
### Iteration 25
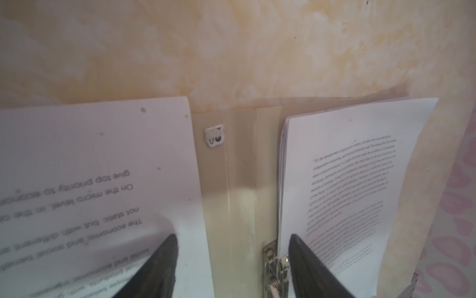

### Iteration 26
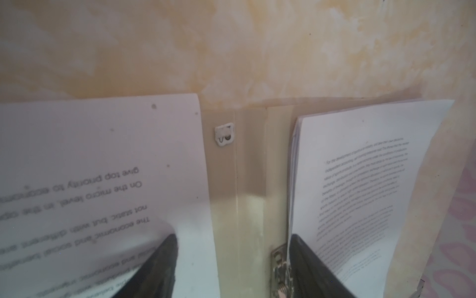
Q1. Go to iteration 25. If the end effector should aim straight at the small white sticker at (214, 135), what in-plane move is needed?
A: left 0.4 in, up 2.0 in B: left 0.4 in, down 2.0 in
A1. A

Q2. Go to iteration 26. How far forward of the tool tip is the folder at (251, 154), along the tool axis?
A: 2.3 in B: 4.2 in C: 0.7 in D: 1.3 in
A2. D

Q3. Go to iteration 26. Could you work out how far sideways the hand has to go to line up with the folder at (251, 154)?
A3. right 0.5 in

